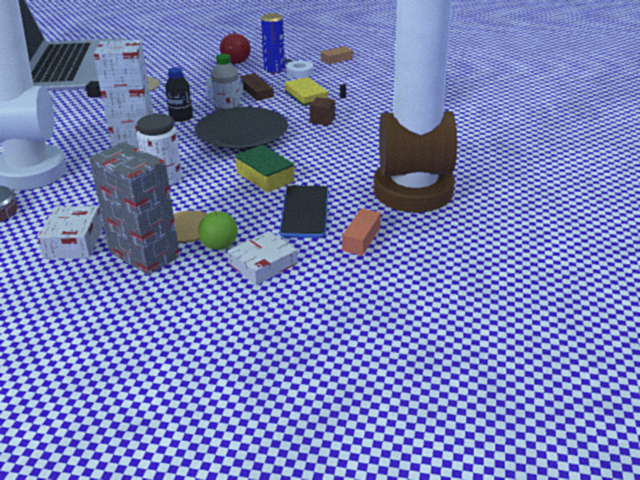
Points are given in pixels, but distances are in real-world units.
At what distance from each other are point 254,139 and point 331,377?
0.69 meters

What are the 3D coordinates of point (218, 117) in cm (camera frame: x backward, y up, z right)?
(-155.7, 26.1, -21.6)

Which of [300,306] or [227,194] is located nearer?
[300,306]

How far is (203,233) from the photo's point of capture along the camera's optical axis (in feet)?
3.77

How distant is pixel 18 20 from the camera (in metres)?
1.25

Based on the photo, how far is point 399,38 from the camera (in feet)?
3.79

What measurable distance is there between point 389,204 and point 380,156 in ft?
0.30

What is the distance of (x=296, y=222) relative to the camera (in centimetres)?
122.9

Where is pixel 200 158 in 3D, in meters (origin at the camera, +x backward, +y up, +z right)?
(-1.437, 0.160, -0.235)

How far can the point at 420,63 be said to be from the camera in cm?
115.0

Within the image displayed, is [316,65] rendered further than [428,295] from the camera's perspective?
Yes

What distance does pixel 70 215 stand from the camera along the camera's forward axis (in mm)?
1192

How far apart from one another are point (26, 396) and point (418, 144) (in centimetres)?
70.2

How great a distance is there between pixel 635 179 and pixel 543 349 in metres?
0.53

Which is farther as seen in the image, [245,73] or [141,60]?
[245,73]

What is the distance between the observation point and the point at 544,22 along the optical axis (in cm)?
207.9

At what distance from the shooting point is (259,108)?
1577 mm
